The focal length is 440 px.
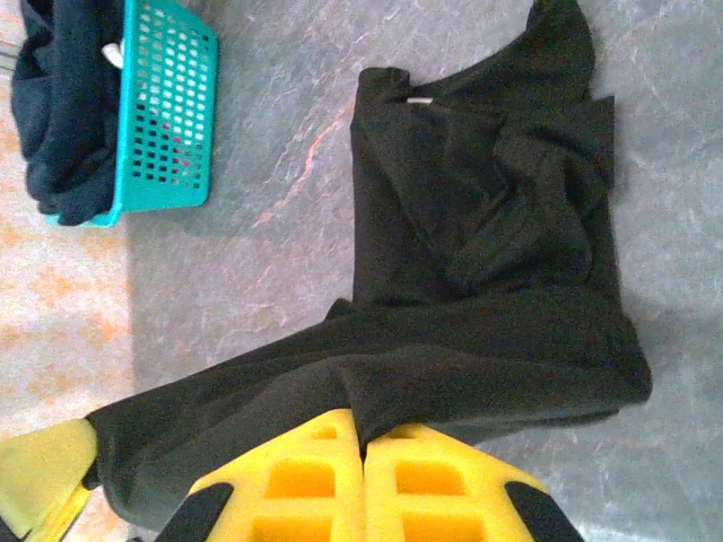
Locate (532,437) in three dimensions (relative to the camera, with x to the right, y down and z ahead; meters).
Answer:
(0.088, 0.090, 0.233)

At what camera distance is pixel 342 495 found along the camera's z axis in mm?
61

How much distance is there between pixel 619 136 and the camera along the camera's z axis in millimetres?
207

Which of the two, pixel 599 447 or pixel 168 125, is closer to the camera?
pixel 599 447

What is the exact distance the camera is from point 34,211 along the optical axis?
64.2cm

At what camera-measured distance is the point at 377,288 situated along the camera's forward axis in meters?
0.273

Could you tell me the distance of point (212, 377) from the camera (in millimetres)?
196

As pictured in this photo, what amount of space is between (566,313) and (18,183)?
0.753 metres

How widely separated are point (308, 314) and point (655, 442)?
25.0 cm

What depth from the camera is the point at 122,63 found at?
1.328 ft

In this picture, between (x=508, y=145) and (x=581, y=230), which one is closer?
(x=581, y=230)

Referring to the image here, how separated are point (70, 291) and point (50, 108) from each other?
14.18 inches

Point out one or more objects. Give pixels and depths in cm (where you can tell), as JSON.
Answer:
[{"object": "black t-shirt", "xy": [486, 248], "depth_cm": 22.8}, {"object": "small white tag", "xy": [419, 101]}]

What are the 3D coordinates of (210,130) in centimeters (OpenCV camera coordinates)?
(-17.2, -15.2, 48.7)

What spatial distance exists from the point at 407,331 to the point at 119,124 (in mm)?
337

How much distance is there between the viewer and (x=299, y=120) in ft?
1.257

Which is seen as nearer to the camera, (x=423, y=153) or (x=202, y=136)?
(x=423, y=153)

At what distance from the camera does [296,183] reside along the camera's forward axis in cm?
38.4
